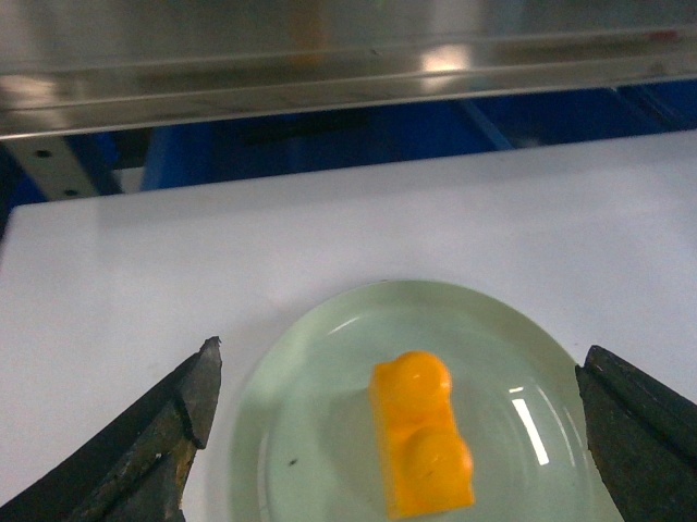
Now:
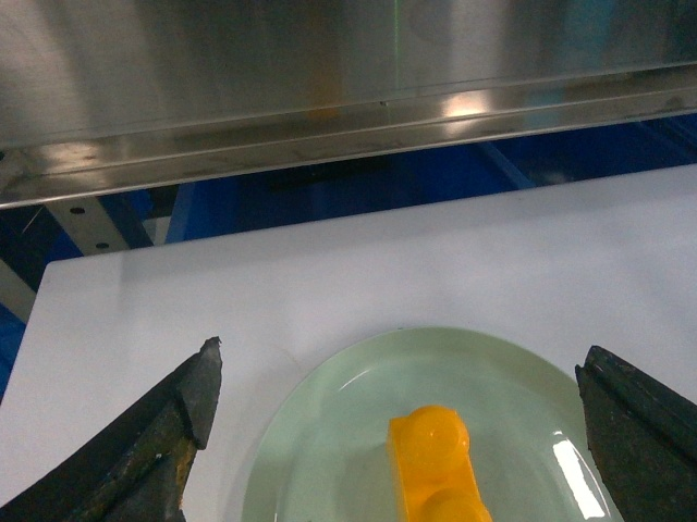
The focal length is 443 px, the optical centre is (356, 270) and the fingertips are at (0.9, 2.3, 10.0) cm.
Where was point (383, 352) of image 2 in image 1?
[367, 304]
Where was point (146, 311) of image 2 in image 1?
[126, 260]
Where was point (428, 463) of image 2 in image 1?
[411, 404]
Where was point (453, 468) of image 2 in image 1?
[434, 408]
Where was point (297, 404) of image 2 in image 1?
[282, 351]
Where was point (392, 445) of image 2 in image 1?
[376, 388]
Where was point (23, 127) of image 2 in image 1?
out of view
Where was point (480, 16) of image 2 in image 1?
out of view
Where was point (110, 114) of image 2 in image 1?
[70, 46]
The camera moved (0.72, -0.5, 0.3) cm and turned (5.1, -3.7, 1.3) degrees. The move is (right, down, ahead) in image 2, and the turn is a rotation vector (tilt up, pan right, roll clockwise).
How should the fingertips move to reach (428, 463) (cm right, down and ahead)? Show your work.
In image 1: (411, 404)
Lens distortion: small
Corrected for the turn = (411, 404) rotated by (-5.1, 3.7, -1.3) degrees = (446, 448)
Shift in x = 446 - 428 = 18 px
Pixels from centre = 446 - 356 = 90 px
Depth = (focal length * move right - pixels from centre * move ahead) / shift = (443 * 0.72 - 90 * 0.3) / 18 = (318.96 - 27) / 18 = 291.96 / 18 = 16.2 cm
Right of the camera = (x - centre x) * depth / focal length = (428 - 356) * 16.2 / 443 = 2.6 cm
Down from the camera = (y - centre y) * depth / focal length = (463 - 270) * 16.2 / 443 = 7.1 cm
From the fingertips = (right, down, depth) - fingertips = (2.6, 7.1, 16.2) - (0.9, 2.3, 10.0) = (1.7, 4.8, 6.2) cm
Would the fingertips close on that exact spot? no
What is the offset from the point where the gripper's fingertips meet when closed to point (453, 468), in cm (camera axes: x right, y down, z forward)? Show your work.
In image 1: (434, 408)
Lens distortion: small
Corrected for the turn = (434, 408) rotated by (-5.1, 3.7, -1.3) degrees = (471, 453)
Shift in x = 471 - 453 = 18 px
Pixels from centre = 471 - 356 = 115 px
Depth = (focal length * move right - pixels from centre * move ahead) / shift = (443 * 0.72 - 115 * 0.3) / 18 = (318.96 - 34.5) / 18 = 284.46 / 18 = 15.8 cm
Right of the camera = (x - centre x) * depth / focal length = (453 - 356) * 15.8 / 443 = 3.5 cm
Down from the camera = (y - centre y) * depth / focal length = (468 - 270) * 15.8 / 443 = 7.1 cm
From the fingertips = (right, down, depth) - fingertips = (3.5, 7.1, 15.8) - (0.9, 2.3, 10.0) = (2.6, 4.8, 5.8) cm
Would the fingertips close on that exact spot? no
